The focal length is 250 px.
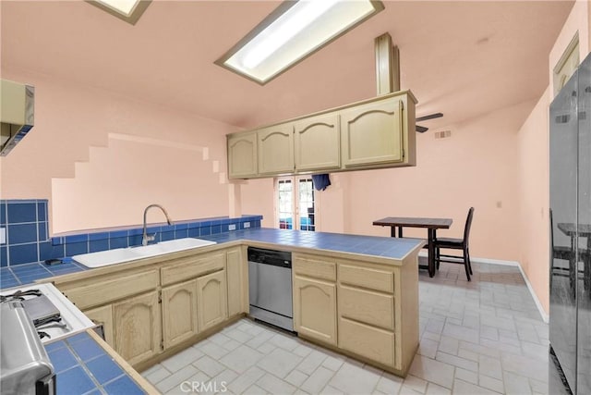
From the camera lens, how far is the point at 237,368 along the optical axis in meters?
1.85

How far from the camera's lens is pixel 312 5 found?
1909mm

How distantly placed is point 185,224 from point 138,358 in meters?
1.21

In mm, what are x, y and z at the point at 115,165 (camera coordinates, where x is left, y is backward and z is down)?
(2697, -3807, -485)

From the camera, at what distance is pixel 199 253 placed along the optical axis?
2.12m

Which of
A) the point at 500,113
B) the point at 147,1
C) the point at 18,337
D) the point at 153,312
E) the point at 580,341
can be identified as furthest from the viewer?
the point at 500,113

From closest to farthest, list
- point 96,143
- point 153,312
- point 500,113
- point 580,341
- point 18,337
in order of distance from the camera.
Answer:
1. point 18,337
2. point 580,341
3. point 153,312
4. point 96,143
5. point 500,113

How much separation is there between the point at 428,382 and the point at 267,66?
2.90 meters

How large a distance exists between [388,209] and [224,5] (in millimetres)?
4541

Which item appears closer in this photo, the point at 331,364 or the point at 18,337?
the point at 18,337

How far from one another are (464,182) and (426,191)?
24.5 inches

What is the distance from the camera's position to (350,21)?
1.96m

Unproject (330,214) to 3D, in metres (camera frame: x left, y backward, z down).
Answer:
(-0.77, -5.66, 0.37)

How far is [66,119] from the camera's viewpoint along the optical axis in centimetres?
202

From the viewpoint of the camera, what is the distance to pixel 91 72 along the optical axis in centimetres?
198

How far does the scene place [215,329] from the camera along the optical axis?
7.51ft

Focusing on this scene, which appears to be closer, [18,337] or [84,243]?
[18,337]

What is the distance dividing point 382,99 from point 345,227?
12.4 feet

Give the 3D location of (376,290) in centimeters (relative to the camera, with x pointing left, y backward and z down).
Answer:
(-55, -173, 64)

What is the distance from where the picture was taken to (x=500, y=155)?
13.6 feet

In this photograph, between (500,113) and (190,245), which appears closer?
(190,245)

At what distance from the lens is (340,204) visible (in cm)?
552

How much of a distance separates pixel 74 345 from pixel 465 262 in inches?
161
